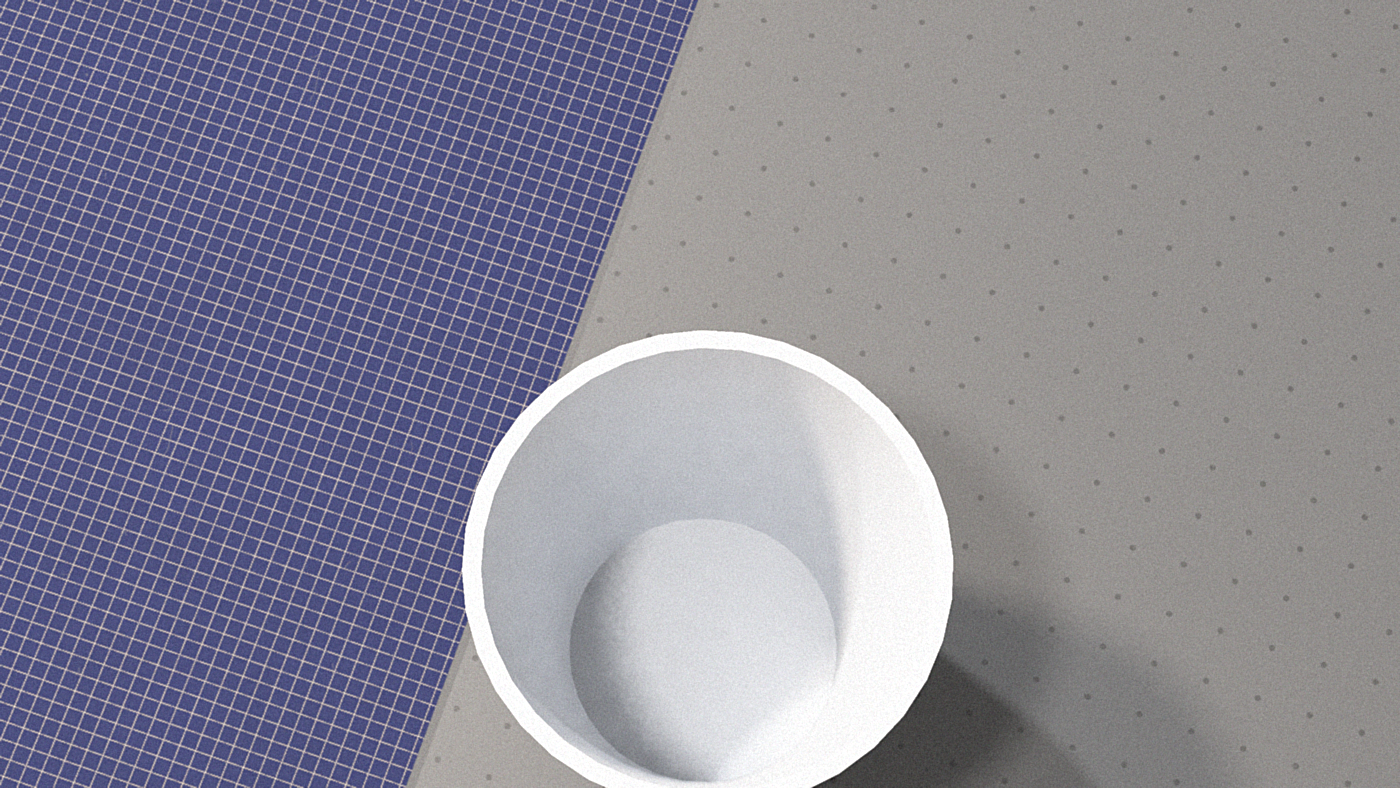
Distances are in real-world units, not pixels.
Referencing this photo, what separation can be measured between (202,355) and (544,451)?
0.93 m

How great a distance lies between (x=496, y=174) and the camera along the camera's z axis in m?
1.41

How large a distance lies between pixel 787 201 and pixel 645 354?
9.9 cm

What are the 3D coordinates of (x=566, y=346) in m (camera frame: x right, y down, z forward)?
(-0.068, -0.024, 1.387)

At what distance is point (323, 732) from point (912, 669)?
2.981ft

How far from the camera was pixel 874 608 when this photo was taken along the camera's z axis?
0.50 meters

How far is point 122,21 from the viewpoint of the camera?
1.44 m

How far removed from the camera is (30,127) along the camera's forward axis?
1418 millimetres

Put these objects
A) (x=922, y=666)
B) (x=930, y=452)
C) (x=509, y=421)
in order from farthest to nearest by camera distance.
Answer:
(x=509, y=421), (x=930, y=452), (x=922, y=666)

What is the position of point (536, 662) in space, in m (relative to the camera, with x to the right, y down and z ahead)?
(-0.029, 0.048, 0.492)

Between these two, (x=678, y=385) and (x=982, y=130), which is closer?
(x=678, y=385)

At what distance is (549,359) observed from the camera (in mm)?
1385

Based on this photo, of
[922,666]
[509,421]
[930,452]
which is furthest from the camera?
[509,421]

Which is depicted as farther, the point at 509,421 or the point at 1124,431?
the point at 509,421

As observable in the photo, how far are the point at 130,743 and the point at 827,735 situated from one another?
89.4cm

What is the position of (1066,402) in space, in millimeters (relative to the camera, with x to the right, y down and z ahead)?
(74, 2, 549)

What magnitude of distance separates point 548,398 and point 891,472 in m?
0.06

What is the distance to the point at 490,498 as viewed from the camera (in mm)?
463

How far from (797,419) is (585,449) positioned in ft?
0.13

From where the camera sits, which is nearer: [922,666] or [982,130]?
[922,666]

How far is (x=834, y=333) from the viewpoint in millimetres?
552

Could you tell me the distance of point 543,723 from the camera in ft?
1.48

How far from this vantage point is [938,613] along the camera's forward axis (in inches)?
18.04
